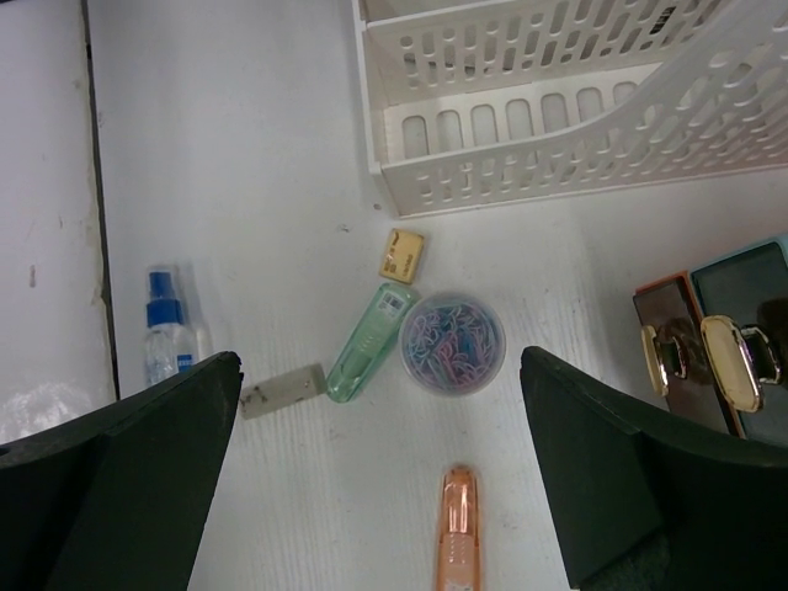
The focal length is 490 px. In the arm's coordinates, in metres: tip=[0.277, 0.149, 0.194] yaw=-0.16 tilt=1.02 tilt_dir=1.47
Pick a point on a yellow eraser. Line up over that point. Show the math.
Yellow eraser: at (406, 245)
Spot straight below the gripper: (412, 366)
Gap right in the image ≈ -0.005 m
Gap up in the image ≈ 0.078 m
Image right, in the arm's axes = (cos(yaw), sin(yaw)) = (cos(-0.16), sin(-0.16)) = (0.987, -0.159)
Image up, in the arm's axes = (-sin(yaw), cos(yaw)) = (0.159, 0.987)
Move = gap right × image right + gap up × image up = -0.005 × (0.987, -0.159) + 0.078 × (0.159, 0.987) = (0.007, 0.078) m
New position = tip + move = (0.277, 0.149) + (0.007, 0.078) = (0.284, 0.227) m
Distance to move = √(0.007² + 0.078²) = 0.078 m
Lined up before moving (within 0.02 m)? 0.078 ≥ 0.02, so no
